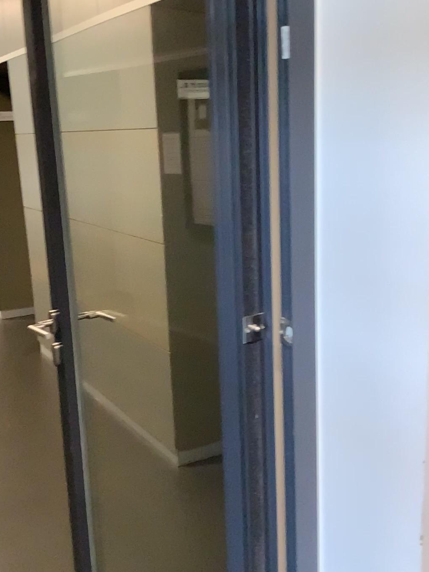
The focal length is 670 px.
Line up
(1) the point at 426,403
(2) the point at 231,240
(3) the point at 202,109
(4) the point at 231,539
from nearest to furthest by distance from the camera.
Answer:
(1) the point at 426,403, (2) the point at 231,240, (4) the point at 231,539, (3) the point at 202,109

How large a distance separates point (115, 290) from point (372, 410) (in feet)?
8.54

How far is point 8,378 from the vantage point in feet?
14.4

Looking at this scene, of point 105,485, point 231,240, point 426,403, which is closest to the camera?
point 426,403

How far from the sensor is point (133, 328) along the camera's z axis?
11.5 ft

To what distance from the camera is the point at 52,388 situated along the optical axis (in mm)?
4242

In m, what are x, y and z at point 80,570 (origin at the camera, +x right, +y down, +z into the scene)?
(-0.46, 0.97, 2.29)

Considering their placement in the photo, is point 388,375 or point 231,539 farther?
point 231,539

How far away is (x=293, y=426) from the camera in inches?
49.1

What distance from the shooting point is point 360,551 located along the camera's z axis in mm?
1223

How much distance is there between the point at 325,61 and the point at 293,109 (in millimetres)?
90

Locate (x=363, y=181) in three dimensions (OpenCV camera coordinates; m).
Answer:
(0.23, -0.16, 1.04)

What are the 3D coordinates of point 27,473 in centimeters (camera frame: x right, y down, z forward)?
(-90, 90, 321)

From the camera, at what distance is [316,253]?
1151mm

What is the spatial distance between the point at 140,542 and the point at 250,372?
164 cm

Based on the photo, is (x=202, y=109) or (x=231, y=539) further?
(x=202, y=109)

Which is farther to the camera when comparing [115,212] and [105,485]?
[115,212]

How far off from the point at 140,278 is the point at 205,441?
0.87m

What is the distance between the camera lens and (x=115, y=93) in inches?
124

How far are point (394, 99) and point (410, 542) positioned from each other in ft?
2.31

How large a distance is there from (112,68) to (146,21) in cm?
31

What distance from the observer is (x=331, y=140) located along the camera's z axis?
1.11 meters

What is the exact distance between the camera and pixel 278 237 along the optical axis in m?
1.17
